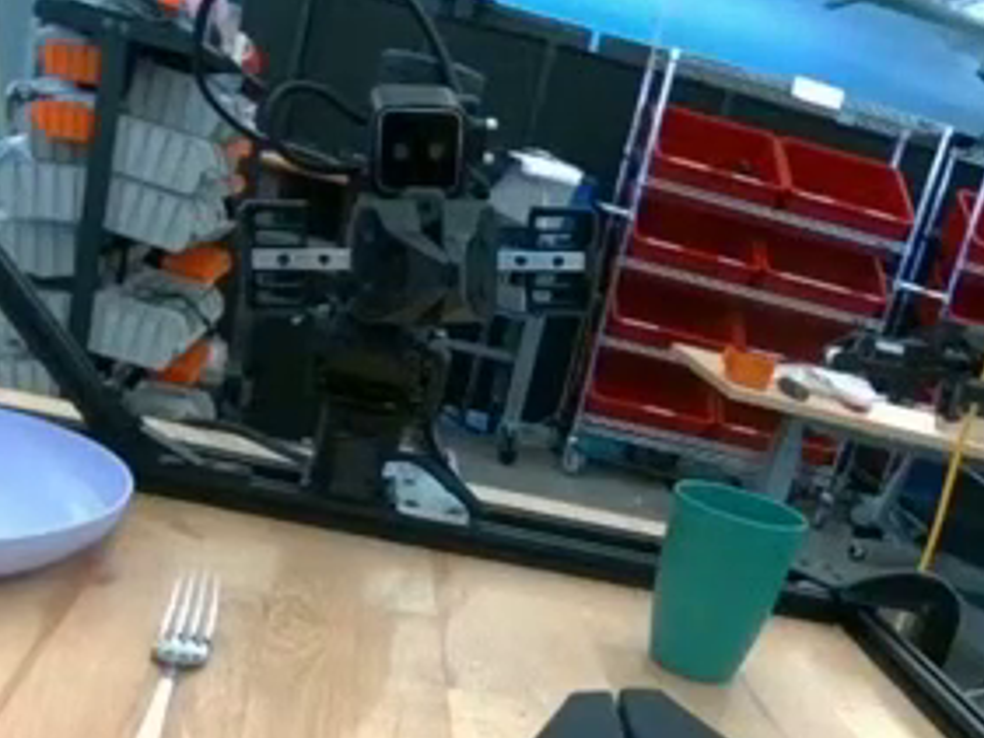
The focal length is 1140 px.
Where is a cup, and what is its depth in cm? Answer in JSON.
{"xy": [730, 533], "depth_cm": 62.0}
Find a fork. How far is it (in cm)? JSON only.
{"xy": [194, 606], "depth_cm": 57.8}
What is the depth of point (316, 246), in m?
0.585
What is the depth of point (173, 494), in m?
0.735
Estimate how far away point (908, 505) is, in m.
3.864
